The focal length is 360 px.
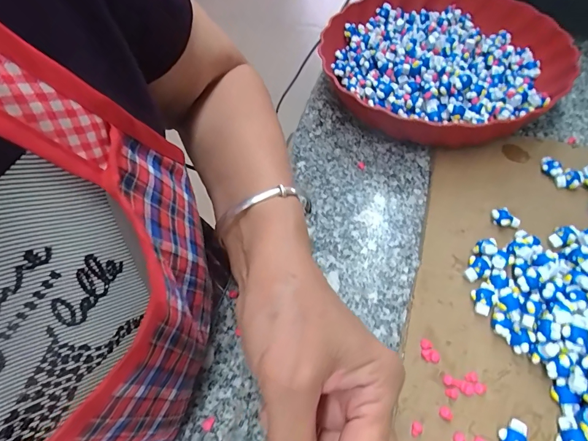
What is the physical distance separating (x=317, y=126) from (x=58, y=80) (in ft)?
0.862

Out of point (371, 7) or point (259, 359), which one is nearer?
point (259, 359)

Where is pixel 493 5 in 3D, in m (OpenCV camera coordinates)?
(0.241, -0.258, 0.421)

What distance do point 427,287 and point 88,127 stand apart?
23.0cm

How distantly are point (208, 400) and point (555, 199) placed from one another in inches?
12.68

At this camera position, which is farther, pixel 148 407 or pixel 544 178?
pixel 544 178

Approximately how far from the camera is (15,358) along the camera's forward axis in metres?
0.151

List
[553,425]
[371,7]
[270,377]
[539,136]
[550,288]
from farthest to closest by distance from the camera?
[371,7]
[539,136]
[550,288]
[553,425]
[270,377]

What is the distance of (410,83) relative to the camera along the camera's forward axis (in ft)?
1.118

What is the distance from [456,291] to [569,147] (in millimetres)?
203

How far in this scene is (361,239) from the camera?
29.3cm

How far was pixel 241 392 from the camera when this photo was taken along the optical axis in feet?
0.771

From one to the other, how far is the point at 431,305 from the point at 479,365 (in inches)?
1.97

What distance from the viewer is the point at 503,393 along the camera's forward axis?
210 millimetres

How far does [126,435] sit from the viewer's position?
152 millimetres

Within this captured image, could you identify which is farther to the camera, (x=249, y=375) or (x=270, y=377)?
(x=249, y=375)

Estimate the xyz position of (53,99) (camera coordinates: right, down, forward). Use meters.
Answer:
(-0.087, -0.044, 0.143)

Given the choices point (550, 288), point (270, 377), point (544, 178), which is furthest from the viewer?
point (544, 178)

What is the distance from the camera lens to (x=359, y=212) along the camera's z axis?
30.9 centimetres

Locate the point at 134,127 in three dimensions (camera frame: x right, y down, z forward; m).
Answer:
(-0.072, -0.042, 0.175)

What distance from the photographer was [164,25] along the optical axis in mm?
220

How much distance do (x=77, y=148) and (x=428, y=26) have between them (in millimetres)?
375

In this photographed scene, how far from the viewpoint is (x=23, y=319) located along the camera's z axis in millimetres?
152
